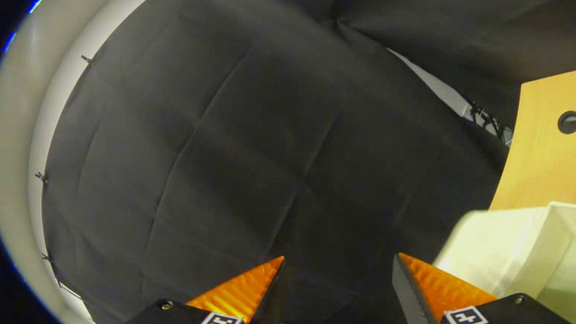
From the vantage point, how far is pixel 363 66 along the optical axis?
0.70 metres

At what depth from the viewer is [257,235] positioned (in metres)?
0.74

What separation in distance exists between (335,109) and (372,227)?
448mm

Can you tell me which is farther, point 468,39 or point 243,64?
point 243,64

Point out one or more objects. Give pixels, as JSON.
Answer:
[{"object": "wooden table", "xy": [563, 161]}]

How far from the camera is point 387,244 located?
0.73 meters

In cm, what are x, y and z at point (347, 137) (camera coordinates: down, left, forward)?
(-8.5, -17.7, 72.0)

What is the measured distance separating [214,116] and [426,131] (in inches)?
26.96

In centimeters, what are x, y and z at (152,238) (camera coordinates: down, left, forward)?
(30.3, 50.7, 74.7)

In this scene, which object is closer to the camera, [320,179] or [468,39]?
[468,39]

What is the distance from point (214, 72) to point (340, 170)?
54.6cm

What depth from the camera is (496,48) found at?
367mm

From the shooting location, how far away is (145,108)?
0.74 meters

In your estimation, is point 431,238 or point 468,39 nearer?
point 468,39

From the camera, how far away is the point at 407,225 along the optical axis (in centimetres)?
72.4

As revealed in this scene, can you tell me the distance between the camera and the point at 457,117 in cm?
69.1

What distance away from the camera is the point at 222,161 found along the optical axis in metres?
0.73

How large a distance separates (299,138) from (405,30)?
499 mm
